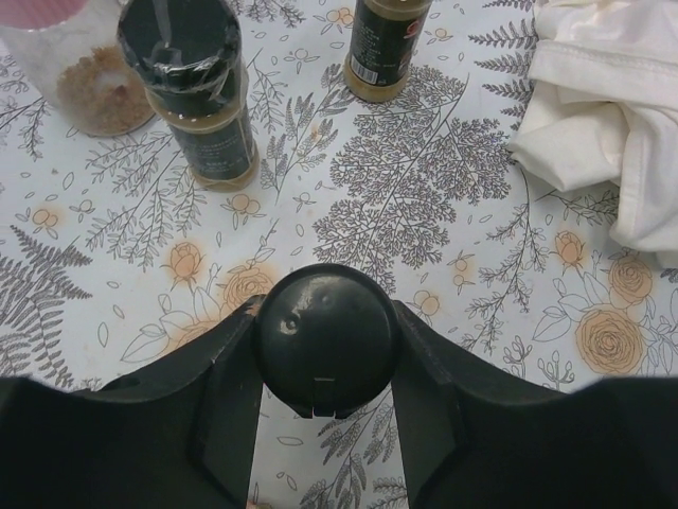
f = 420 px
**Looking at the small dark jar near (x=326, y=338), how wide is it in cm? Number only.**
4.2

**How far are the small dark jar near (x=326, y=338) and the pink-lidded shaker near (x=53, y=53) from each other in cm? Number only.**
17.9

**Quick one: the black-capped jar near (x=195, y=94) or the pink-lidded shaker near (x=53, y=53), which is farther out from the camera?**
pink-lidded shaker

